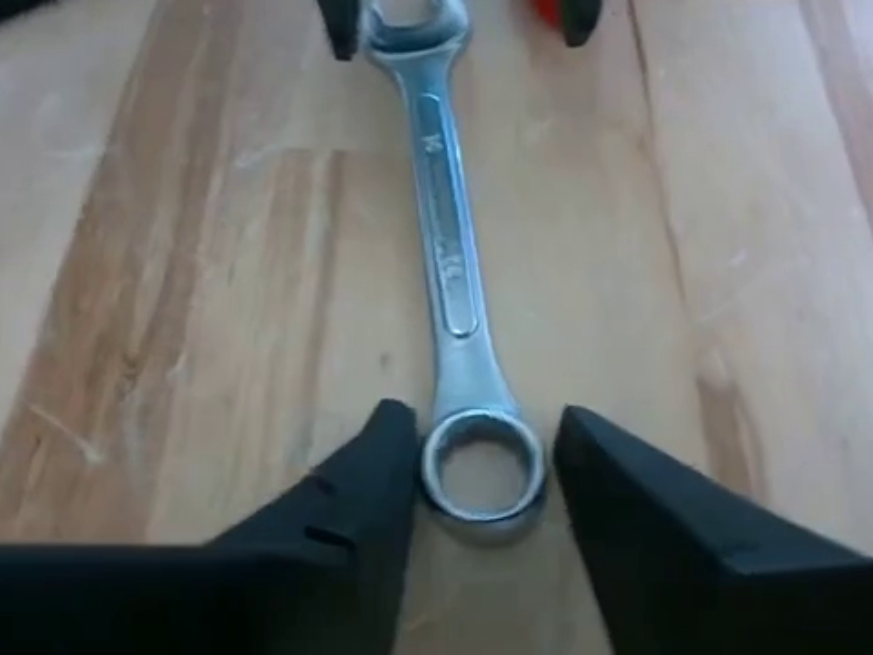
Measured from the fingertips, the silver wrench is 2.9 inches away.
